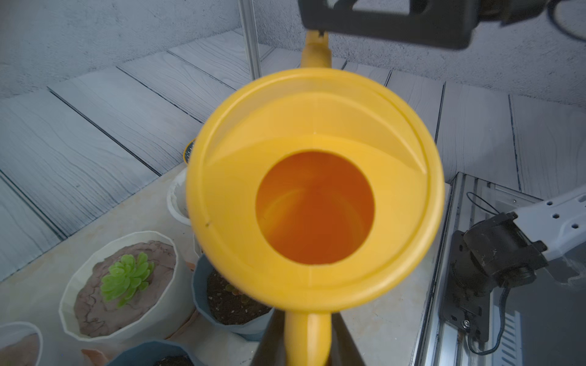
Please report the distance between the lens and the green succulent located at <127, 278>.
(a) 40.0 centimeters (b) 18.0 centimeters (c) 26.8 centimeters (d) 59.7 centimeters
c
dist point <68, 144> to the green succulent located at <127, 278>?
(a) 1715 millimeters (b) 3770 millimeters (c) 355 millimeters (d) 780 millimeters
c
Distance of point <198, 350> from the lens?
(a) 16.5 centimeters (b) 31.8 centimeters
b
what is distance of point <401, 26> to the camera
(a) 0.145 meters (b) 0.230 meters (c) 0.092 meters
c
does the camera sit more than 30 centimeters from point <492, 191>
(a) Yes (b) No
a
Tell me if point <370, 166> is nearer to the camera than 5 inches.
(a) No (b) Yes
b
